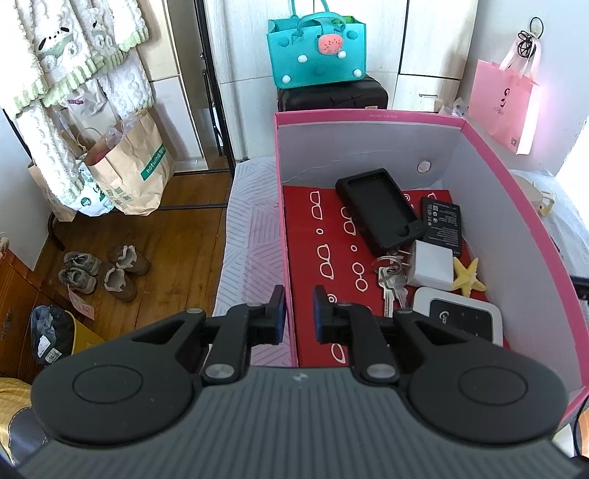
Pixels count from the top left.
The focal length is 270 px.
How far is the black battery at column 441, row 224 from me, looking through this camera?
27 centimetres
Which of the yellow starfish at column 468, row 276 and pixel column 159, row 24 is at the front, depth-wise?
the yellow starfish at column 468, row 276
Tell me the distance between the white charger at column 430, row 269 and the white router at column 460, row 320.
6 centimetres
